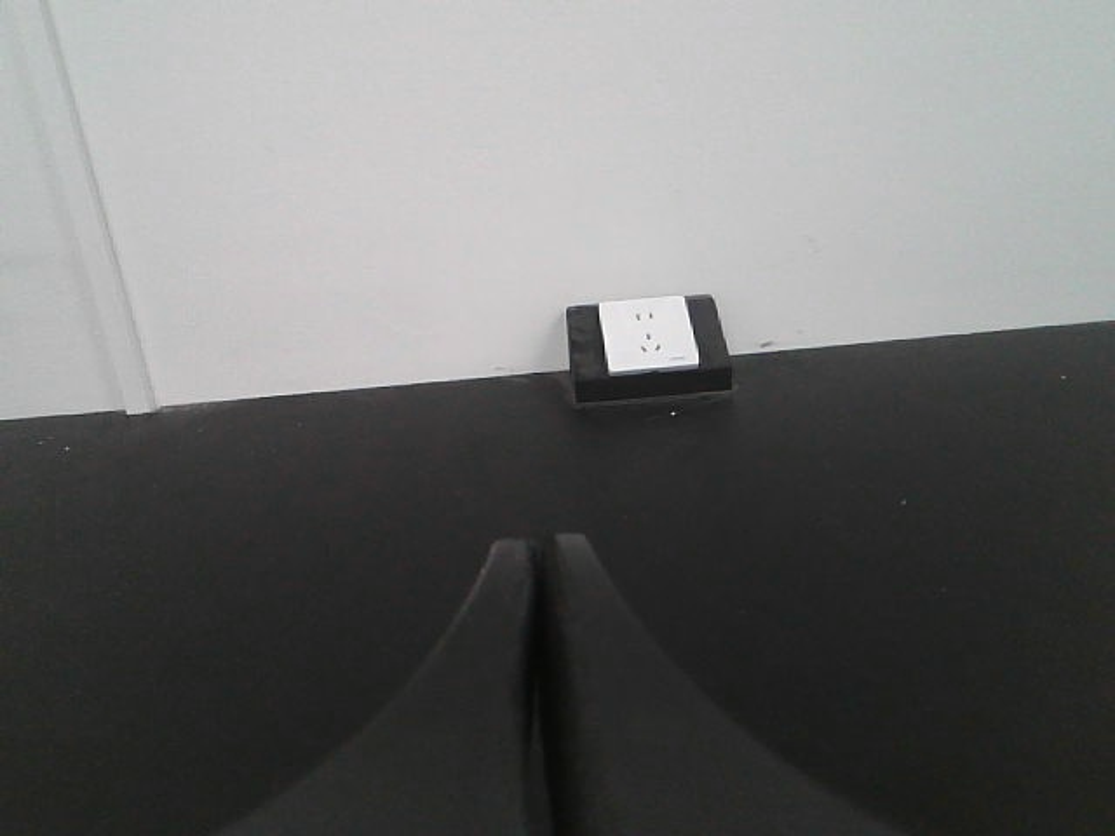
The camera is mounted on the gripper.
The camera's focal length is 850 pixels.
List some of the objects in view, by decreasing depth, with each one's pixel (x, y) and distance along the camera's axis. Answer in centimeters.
- white power outlet: [645, 335], 80.0 cm
- black outlet box: [591, 380], 77.9 cm

